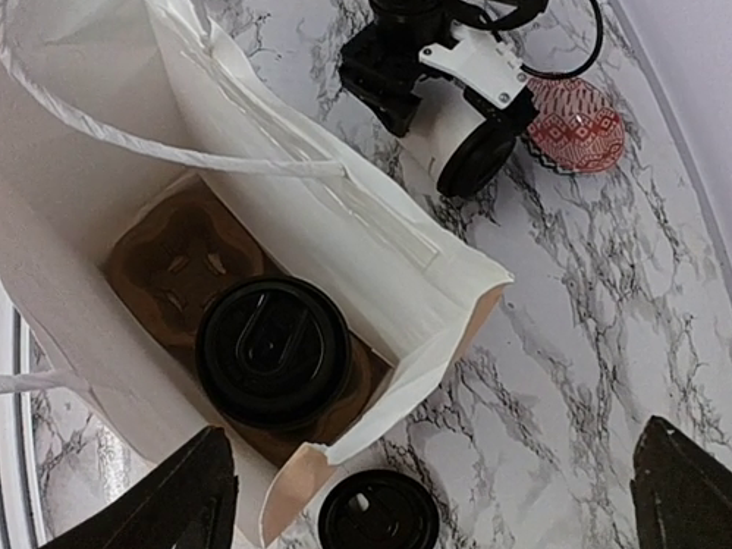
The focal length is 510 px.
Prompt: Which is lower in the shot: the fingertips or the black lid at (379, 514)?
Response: the black lid at (379, 514)

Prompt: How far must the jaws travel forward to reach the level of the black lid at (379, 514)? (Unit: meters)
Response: around 0.133 m

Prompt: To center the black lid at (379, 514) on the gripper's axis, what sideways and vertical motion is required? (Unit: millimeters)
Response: 39 mm left; 266 mm down

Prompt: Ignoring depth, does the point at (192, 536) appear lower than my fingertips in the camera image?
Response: yes

